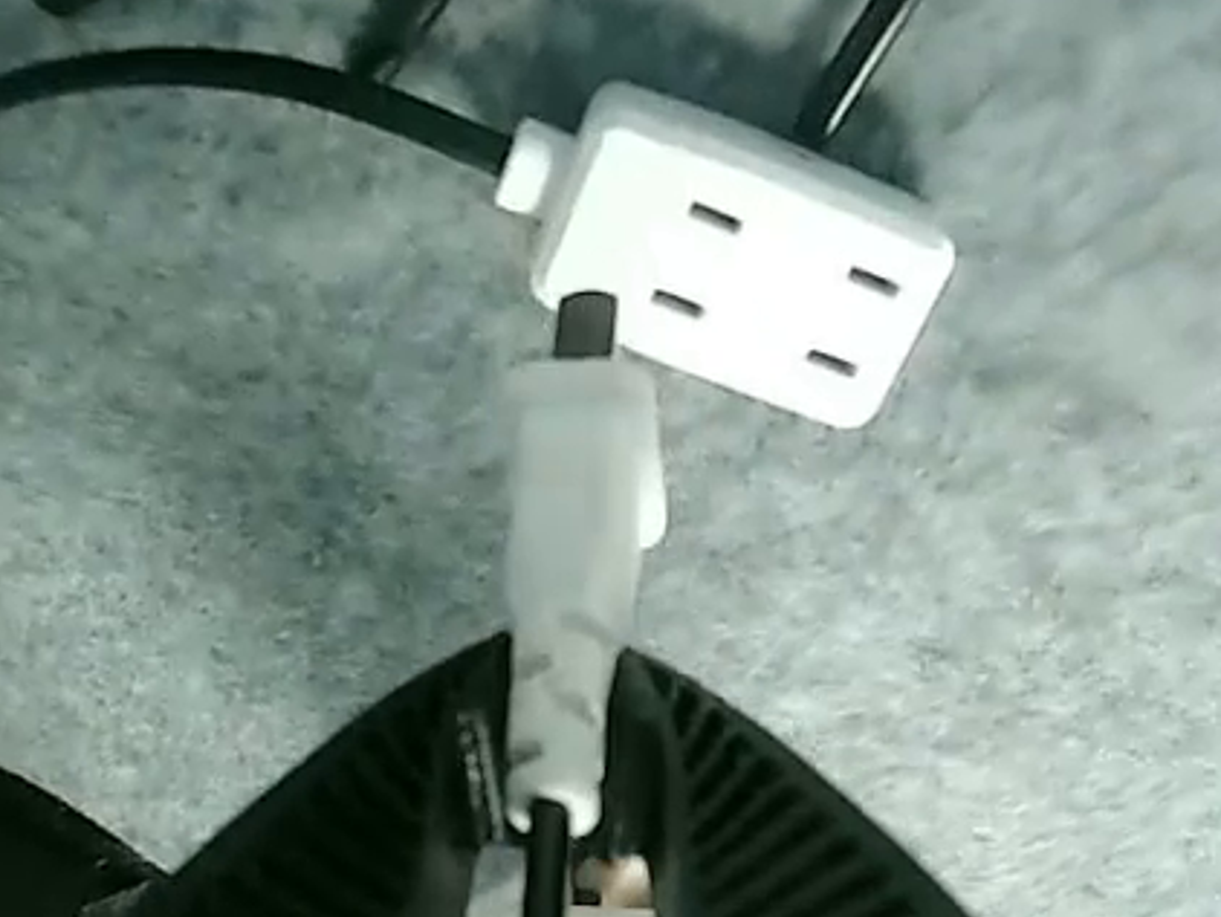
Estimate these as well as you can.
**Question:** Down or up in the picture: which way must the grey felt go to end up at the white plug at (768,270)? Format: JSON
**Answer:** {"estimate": "up"}

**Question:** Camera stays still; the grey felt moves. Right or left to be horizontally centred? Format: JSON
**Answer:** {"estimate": "right"}

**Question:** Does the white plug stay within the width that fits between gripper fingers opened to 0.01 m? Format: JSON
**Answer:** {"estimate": false}

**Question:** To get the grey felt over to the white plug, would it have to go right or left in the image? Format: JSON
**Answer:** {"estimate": "right"}

